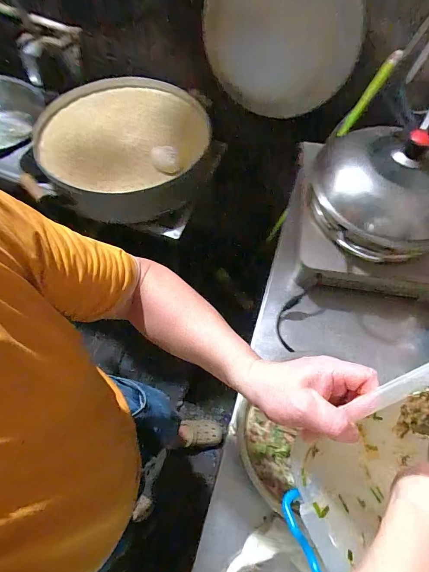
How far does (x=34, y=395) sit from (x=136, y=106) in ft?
3.317

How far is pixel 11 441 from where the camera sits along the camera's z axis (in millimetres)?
262

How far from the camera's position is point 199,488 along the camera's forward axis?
1.273 m

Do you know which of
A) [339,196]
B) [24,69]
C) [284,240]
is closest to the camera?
[339,196]

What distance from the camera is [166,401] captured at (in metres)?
0.821

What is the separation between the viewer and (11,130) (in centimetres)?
118.7

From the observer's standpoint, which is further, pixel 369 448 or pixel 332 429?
pixel 369 448

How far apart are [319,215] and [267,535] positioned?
66.8 centimetres

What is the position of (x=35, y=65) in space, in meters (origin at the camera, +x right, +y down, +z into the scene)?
(-0.554, -0.680, 1.014)

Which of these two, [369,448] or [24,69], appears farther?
[24,69]

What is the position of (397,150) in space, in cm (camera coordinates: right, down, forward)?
(36.8, -27.3, 66.0)

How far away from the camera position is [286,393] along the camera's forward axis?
292 mm

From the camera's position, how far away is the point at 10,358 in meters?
0.268

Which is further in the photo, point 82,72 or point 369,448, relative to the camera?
point 82,72

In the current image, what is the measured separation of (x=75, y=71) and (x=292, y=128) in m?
0.735

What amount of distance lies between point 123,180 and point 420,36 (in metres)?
0.782

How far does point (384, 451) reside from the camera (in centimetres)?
40.7

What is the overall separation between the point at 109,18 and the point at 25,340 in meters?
1.057

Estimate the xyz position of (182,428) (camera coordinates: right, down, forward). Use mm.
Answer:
(-129, 570, 1310)

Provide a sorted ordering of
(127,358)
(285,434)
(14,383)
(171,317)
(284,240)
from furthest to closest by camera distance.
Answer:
(127,358), (284,240), (285,434), (171,317), (14,383)

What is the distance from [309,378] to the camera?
29.5 cm

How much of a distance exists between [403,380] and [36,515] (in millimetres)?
322

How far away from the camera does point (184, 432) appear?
4.265ft
